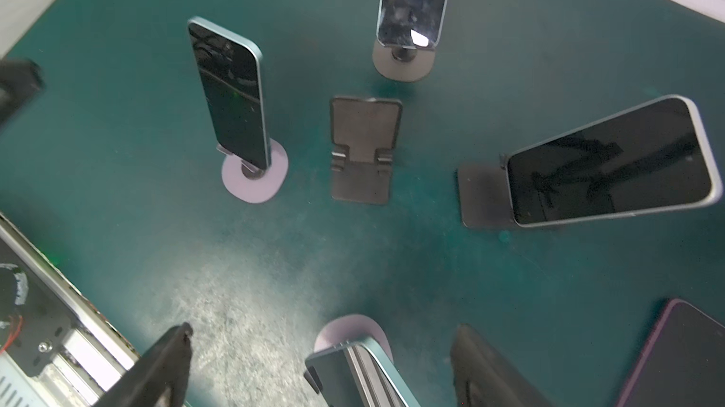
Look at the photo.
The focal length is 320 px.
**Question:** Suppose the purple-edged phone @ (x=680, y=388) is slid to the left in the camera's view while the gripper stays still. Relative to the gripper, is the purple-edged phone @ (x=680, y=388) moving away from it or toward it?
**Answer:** toward it

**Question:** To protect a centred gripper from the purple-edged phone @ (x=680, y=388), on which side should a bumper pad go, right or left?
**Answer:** right

